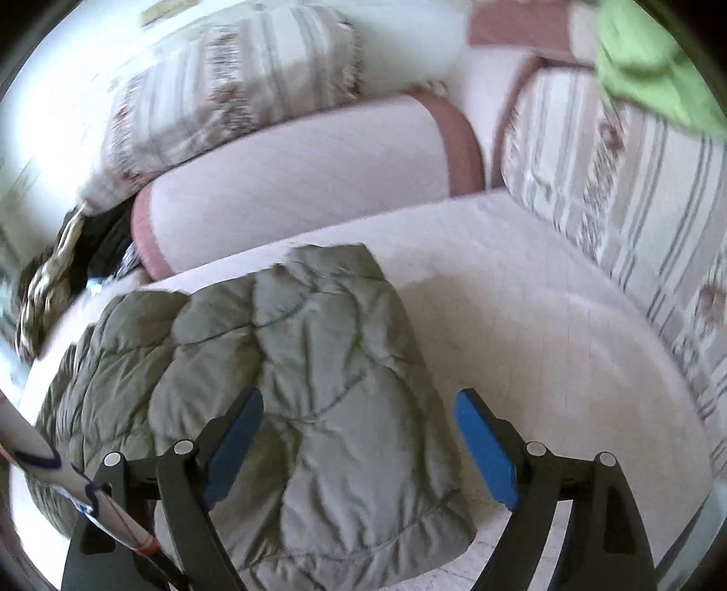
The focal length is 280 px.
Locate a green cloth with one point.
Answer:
(654,68)

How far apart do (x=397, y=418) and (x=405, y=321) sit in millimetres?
78

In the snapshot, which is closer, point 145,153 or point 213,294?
point 213,294

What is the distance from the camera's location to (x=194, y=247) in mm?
491

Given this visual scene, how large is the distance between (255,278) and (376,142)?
364 mm

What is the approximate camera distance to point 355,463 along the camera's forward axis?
133 millimetres

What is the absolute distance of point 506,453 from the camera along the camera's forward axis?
67mm

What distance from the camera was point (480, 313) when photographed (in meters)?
0.302

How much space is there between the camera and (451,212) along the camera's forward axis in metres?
0.476

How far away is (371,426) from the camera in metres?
0.146

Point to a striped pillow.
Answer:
(614,182)

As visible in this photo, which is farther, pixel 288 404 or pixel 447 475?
pixel 288 404

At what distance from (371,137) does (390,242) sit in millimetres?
218

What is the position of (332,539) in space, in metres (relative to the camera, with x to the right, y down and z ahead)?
(-0.014, 0.117, 0.109)

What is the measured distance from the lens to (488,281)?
334mm

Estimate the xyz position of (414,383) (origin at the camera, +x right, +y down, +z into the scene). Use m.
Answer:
(0.033, 0.042, 0.160)

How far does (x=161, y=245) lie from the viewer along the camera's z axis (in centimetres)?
47.4

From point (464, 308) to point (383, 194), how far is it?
29.7 cm

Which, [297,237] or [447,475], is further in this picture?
[297,237]
